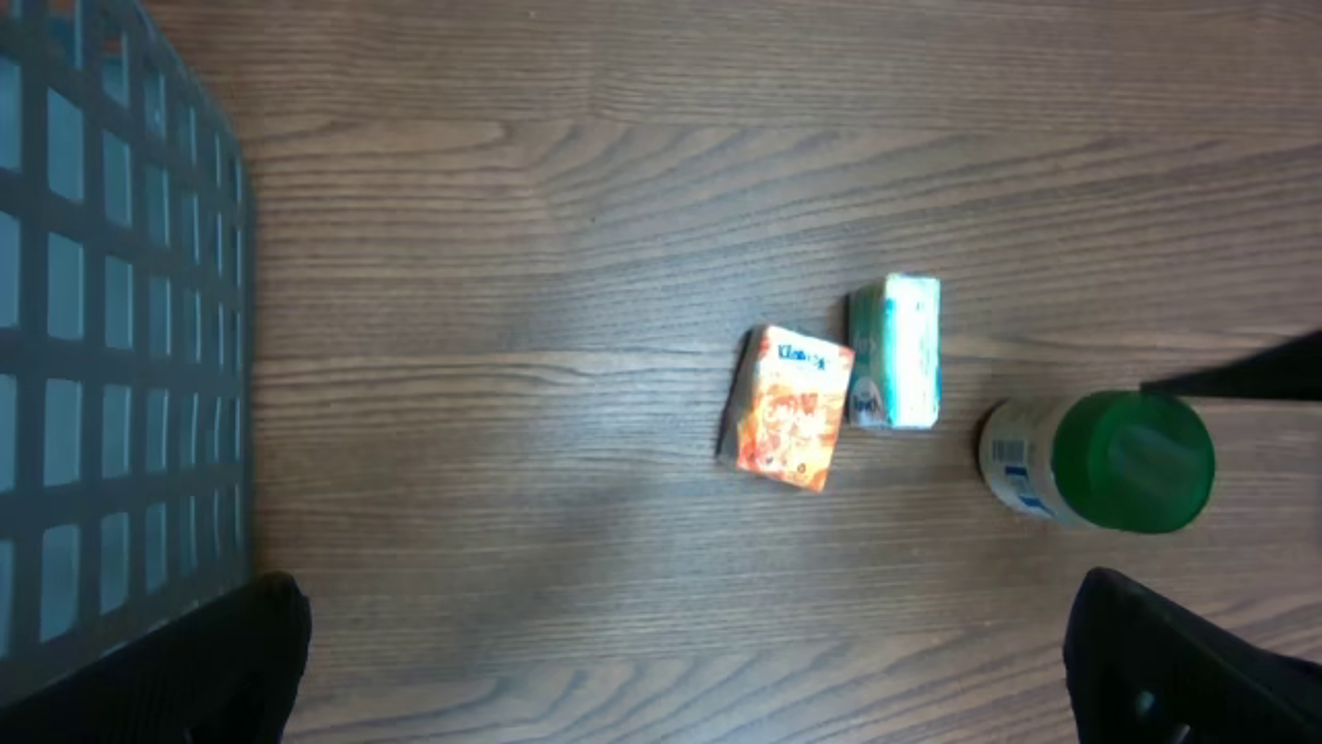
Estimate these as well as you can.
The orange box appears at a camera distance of 34 cm.
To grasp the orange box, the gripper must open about 6 cm.
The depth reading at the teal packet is 32 cm.
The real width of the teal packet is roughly 4 cm.
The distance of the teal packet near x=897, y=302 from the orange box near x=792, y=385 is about 6 cm.
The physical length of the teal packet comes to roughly 7 cm.
